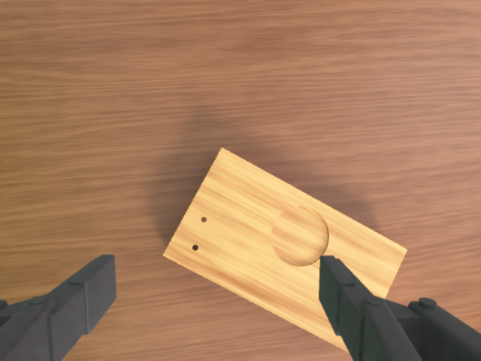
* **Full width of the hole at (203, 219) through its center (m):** 0.005 metres
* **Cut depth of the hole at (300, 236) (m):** 0.003 metres
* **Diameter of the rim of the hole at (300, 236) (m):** 0.051 metres
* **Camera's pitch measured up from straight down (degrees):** 7°
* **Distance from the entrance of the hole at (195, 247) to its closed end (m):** 0.007 metres
